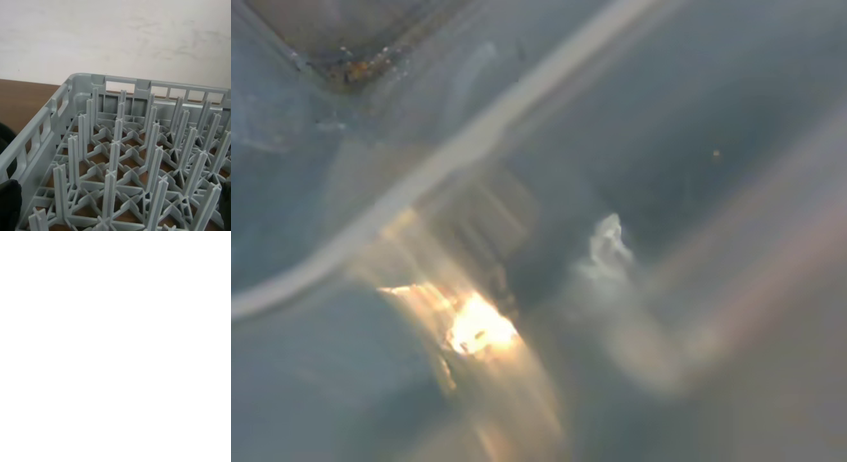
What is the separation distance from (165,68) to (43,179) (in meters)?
0.43

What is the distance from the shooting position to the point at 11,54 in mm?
611

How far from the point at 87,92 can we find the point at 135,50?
0.674ft

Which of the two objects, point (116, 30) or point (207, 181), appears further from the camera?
point (116, 30)

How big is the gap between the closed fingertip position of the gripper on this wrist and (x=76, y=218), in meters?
0.18

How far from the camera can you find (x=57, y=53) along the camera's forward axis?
59.6 cm

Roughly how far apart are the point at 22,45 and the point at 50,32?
96 millimetres

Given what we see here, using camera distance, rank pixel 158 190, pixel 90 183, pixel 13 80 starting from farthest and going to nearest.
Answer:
pixel 13 80 > pixel 90 183 > pixel 158 190

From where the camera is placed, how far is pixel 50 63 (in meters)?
0.61

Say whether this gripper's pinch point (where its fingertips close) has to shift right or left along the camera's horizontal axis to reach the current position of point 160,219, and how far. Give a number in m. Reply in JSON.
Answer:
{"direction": "right", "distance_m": 0.054}

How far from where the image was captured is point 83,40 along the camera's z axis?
570 millimetres

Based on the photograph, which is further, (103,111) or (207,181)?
(103,111)

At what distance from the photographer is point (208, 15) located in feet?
1.63

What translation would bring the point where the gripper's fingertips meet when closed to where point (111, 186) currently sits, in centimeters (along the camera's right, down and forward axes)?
(-0.5, 4.1, 12.8)

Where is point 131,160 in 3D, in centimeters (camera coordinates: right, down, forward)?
(2.8, 7.8, 35.9)

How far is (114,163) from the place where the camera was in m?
0.28

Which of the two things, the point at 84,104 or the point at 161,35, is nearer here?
the point at 84,104

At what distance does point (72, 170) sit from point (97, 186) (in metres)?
0.04

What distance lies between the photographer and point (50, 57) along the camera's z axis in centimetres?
60.3

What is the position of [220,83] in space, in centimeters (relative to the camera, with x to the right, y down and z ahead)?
(29.4, -9.1, 57.4)

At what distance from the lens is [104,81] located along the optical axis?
441mm

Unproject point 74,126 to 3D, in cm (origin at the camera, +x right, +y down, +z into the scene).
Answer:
(-8.3, 2.3, 42.9)

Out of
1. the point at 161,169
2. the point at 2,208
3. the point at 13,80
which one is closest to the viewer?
the point at 2,208

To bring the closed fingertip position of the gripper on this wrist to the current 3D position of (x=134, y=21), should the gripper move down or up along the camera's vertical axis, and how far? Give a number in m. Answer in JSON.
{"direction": "up", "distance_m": 0.275}

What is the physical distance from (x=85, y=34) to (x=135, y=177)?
416 mm

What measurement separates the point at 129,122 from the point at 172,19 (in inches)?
11.28

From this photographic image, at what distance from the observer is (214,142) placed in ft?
1.33
